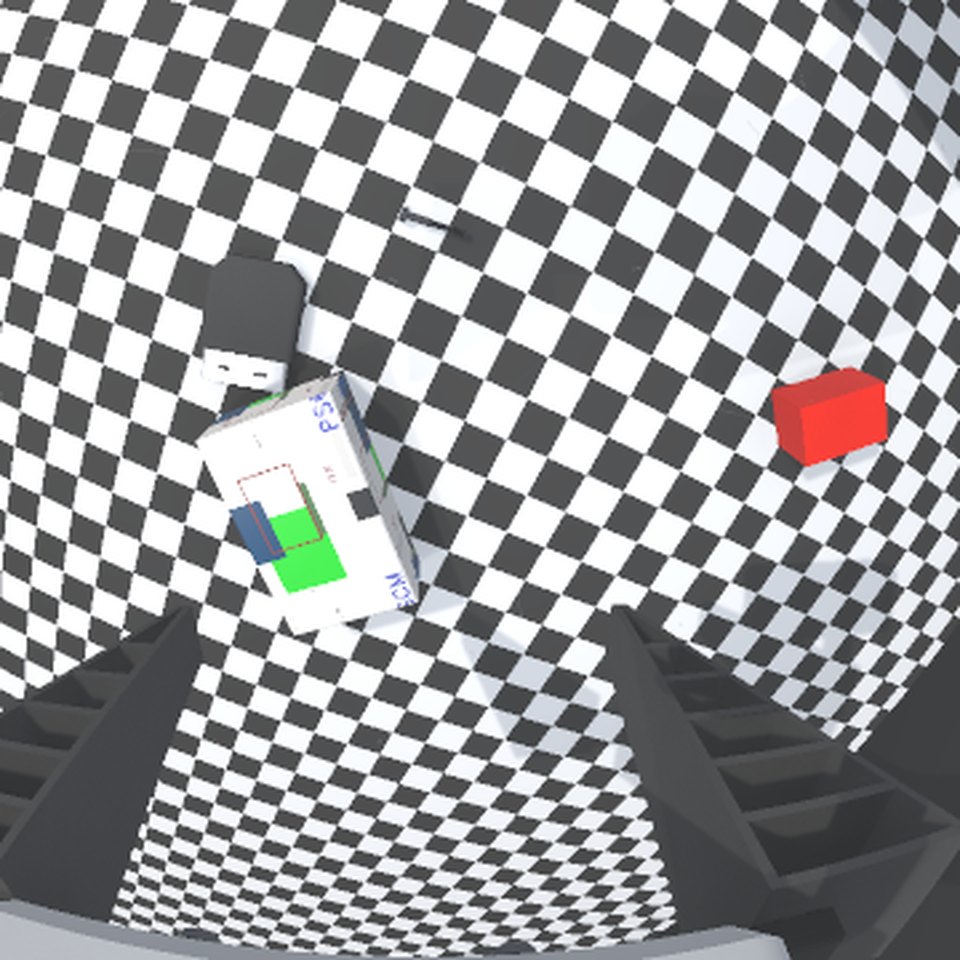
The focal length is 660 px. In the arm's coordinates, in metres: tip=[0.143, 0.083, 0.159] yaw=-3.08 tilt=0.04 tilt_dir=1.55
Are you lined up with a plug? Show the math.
Plug: at (252, 321)
Where the gripper would land: (415, 463)
Error right in the image ≈ -0.057 m
Error up in the image ≈ 0.058 m
Image right, in the arm's axes = (cos(yaw), sin(yaw)) = (cos(-3.08), sin(-3.08)) = (-0.998, -0.062)
Image up, in the arm's axes = (-sin(yaw), cos(yaw)) = (0.062, -0.998)
Move = error right × image right + error up × image up = -0.057 × (-0.998, -0.062) + 0.058 × (0.062, -0.998) = (0.060, -0.054) m
Goal = tip + move = (0.143, 0.083) + (0.060, -0.054) = (0.203, 0.029) m
Length of the move = √(0.060² + (-0.054)²) = 0.081 m
Lined up (within 0.02 m)? 0.081 ≥ 0.02, so no
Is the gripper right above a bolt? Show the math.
Bolt: at (428, 222)
Where the gripper would land: (415, 463)
Error right in the image ≈ 0.007 m
Error up in the image ≈ 0.090 m
Image right, in the arm's axes = (cos(yaw), sin(yaw)) = (cos(-3.08), sin(-3.08)) = (-0.998, -0.062)
Image up, in the arm's axes = (-sin(yaw), cos(yaw)) = (0.062, -0.998)
Move = error right × image right + error up × image up = 0.007 × (-0.998, -0.062) + 0.090 × (0.062, -0.998) = (-0.001, -0.090) m
Goal = tip + move = (0.143, 0.083) + (-0.001, -0.090) = (0.142, -0.007) m
Length of the move = √((-0.001)² + (-0.090)²) = 0.090 m
Lined up (within 0.02 m)? 0.090 ≥ 0.02, so no
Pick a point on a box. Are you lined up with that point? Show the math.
Box: at (313, 505)
Where the gripper would land: (415, 463)
Error right in the image ≈ -0.033 m
Error up in the image ≈ -0.003 m
Image right, in the arm's axes = (cos(yaw), sin(yaw)) = (cos(-3.08), sin(-3.08)) = (-0.998, -0.062)
Image up, in the arm's axes = (-sin(yaw), cos(yaw)) = (0.062, -0.998)
Move = error right × image right + error up × image up = -0.033 × (-0.998, -0.062) + (-0.003) × (0.062, -0.998) = (0.033, 0.005) m
Goal = tip + move = (0.143, 0.083) + (0.033, 0.005) = (0.176, 0.088) m
Length of the move = √(0.033² + 0.005²) = 0.033 m
Lined up (within 0.02 m)? 0.033 ≥ 0.02, so no
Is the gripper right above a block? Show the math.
Block: at (830, 414)
Where the gripper would land: (415, 463)
Error right in the image ≈ 0.156 m
Error up in the image ≈ 0.029 m
Image right, in the arm's axes = (cos(yaw), sin(yaw)) = (cos(-3.08), sin(-3.08)) = (-0.998, -0.062)
Image up, in the arm's axes = (-sin(yaw), cos(yaw)) = (0.062, -0.998)
Move = error right × image right + error up × image up = 0.156 × (-0.998, -0.062) + 0.029 × (0.062, -0.998) = (-0.154, -0.039) m
Goal = tip + move = (0.143, 0.083) + (-0.154, -0.039) = (-0.011, 0.044) m
Length of the move = √((-0.154)² + (-0.039)²) = 0.159 m
Lined up (within 0.02 m)? 0.159 ≥ 0.02, so no
